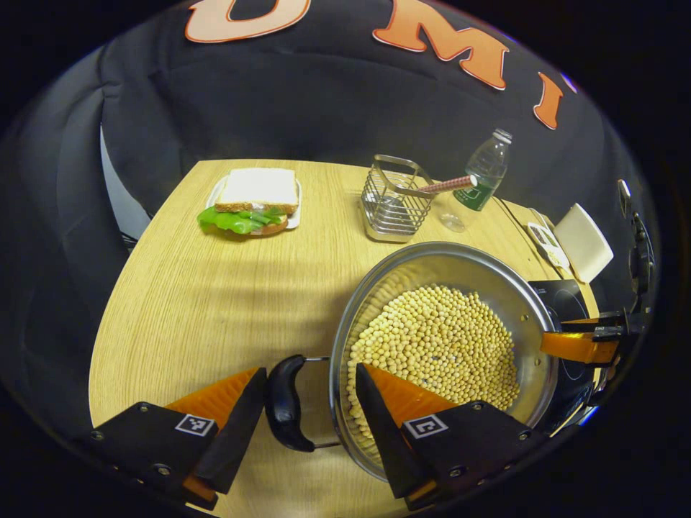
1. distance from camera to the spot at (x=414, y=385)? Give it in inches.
Roughly 4.4 in from the viewpoint.
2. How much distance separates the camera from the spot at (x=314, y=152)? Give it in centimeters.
Somewhere near 42.7 cm.
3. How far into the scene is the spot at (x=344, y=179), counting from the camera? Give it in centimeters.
It's roughly 40.0 cm from the lens.
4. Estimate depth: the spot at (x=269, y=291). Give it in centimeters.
It's 22.8 cm away.
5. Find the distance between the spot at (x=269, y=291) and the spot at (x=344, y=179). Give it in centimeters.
They're about 27.9 cm apart.
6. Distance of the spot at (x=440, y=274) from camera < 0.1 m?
No
